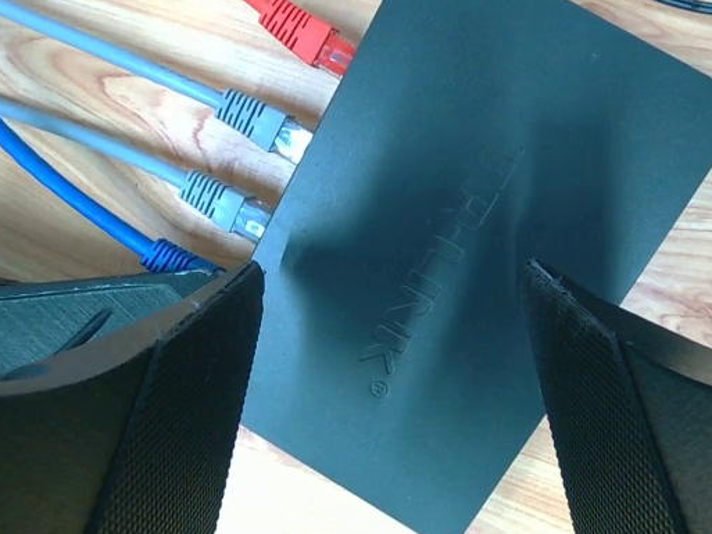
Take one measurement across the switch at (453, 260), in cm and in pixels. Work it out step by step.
Physical span ≈ 15.4 cm
Edge pixels: (334, 481), (588, 13)
Apparent span = sqrt((588 - 334)^2 + (481 - 13)^2) = 532 px
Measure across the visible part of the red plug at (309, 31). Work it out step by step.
Physical span ≈ 1.2 cm
Edge pixels: (295, 54), (318, 19)
Apparent span = sqrt((318 - 295)^2 + (54 - 19)^2) = 42 px
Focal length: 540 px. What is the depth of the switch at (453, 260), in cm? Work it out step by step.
Distance from the camera = focal length * physical span / apparent span = 540 * 15.4 / 532 = 15.6 cm
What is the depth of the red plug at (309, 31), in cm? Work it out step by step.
Distance from the camera = focal length * physical span / apparent span = 540 * 1.2 / 42 = 15.4 cm
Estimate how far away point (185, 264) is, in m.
0.178
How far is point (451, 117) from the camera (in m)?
0.147
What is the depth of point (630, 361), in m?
0.084
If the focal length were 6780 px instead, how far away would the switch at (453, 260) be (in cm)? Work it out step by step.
Distance from the camera = focal length * physical span / apparent span = 6780 * 15.4 / 532 = 196.3 cm
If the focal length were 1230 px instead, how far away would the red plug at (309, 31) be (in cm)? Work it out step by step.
Distance from the camera = focal length * physical span / apparent span = 1230 * 1.2 / 42 = 35.1 cm
